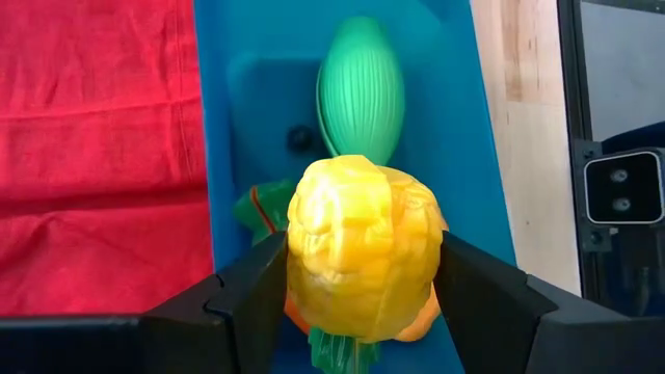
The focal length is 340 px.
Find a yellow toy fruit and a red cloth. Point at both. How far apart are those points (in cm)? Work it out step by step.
Yellow toy fruit: pixel (366, 219), depth ≈ 8.4 cm
Red cloth: pixel (105, 229), depth ≈ 17.0 cm
Difference in the image plane ≈ 12.5 cm
Depth difference = 17.0 - 8.4 = 8.6 cm
Total distance = sqrt(difference in the image plane^2 + depth difference^2) = sqrt(12.5^2 + 8.6^2) = 15.2 cm
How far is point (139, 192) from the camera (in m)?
0.175
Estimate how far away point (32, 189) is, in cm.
16.3
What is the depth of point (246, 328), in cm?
6.8
